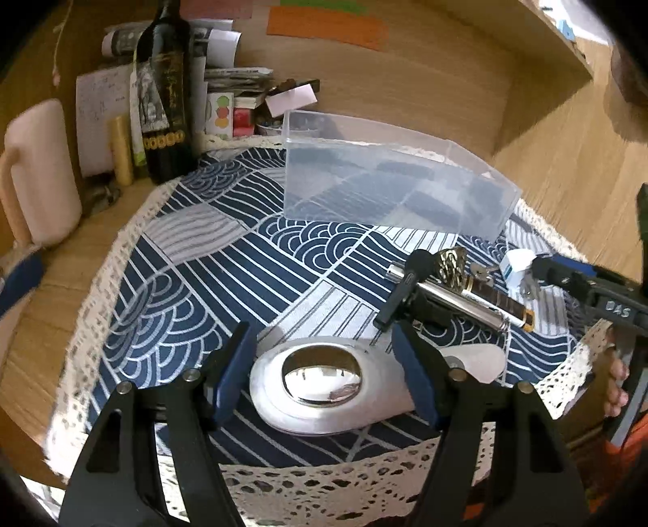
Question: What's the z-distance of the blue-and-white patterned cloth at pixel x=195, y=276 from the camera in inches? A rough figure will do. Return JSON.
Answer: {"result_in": 6}

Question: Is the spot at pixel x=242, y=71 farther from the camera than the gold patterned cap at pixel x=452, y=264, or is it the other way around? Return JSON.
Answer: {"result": "spot at pixel x=242, y=71"}

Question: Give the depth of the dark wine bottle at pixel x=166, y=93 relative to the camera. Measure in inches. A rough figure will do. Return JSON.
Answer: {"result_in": 7}

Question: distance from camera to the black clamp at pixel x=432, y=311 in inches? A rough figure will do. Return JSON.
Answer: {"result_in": 6}

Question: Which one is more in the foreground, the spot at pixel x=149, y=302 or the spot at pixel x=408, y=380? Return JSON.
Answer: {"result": "spot at pixel x=408, y=380"}

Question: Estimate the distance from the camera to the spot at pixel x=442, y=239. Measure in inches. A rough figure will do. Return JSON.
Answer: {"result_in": 9}

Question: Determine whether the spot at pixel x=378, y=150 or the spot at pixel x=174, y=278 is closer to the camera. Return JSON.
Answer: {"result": "spot at pixel x=174, y=278"}

